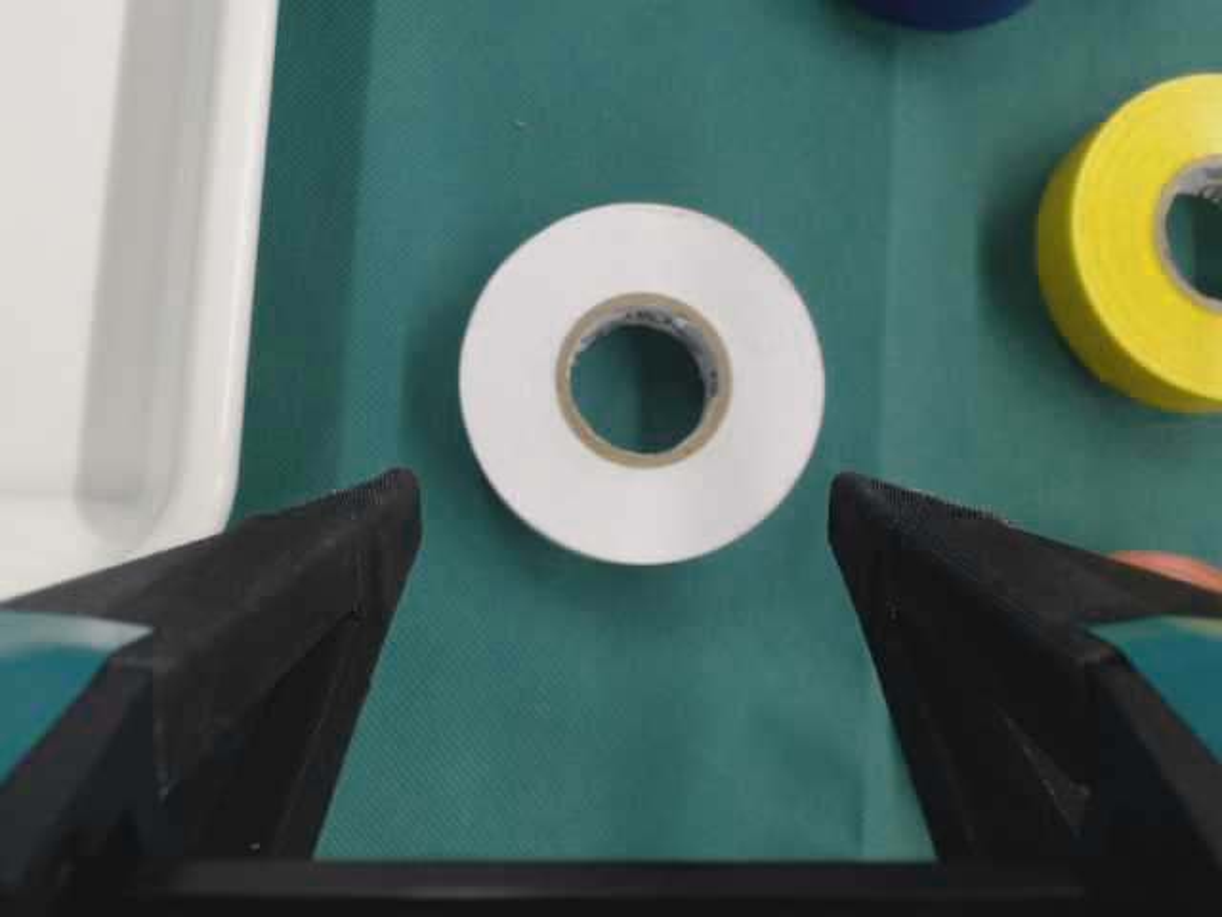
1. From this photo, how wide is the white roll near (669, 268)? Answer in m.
0.076
